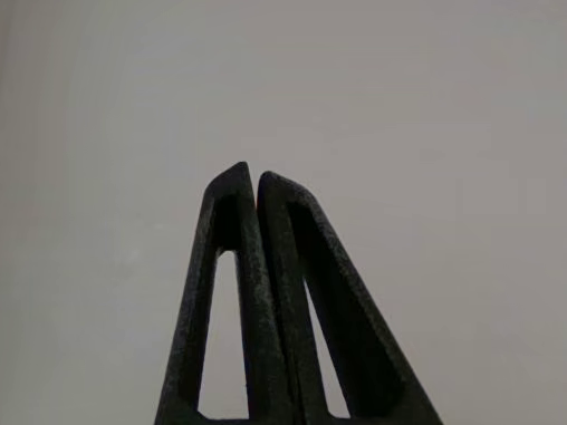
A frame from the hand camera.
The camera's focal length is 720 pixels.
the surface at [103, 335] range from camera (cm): 21
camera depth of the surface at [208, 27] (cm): 30
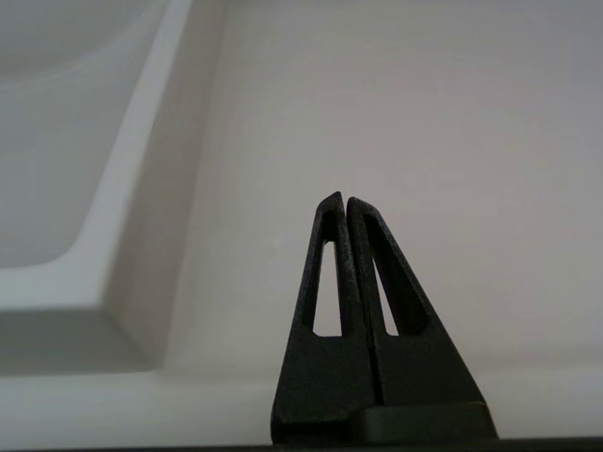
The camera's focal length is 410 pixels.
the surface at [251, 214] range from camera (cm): 25
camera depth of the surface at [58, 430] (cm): 18
